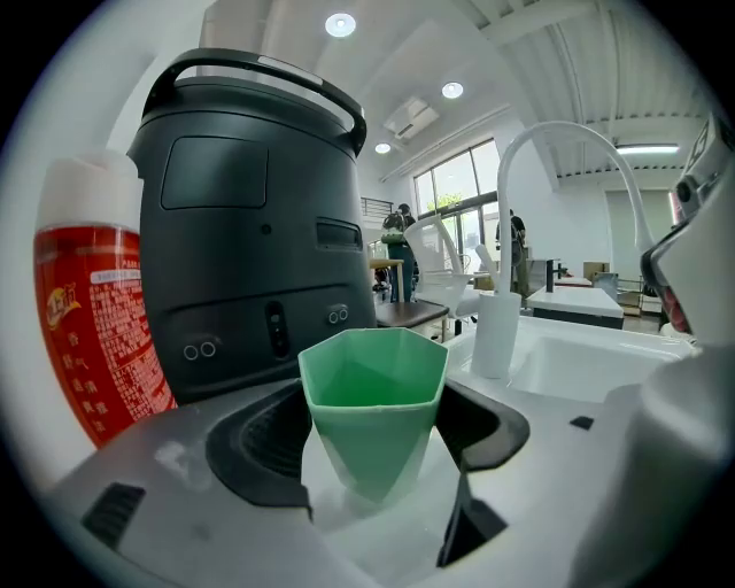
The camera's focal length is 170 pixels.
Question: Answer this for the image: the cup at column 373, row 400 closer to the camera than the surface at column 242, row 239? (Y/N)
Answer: Y

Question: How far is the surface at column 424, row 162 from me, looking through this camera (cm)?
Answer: I'd estimate 483.4 cm.

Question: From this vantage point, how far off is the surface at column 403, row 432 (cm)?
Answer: Roughly 7.5 cm.

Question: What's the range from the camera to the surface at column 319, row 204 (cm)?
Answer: The depth is 29.2 cm.

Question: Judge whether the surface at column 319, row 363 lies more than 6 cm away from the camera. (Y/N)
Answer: Y

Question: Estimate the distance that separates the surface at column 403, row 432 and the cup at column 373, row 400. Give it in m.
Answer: Best guess: 0.051 m.

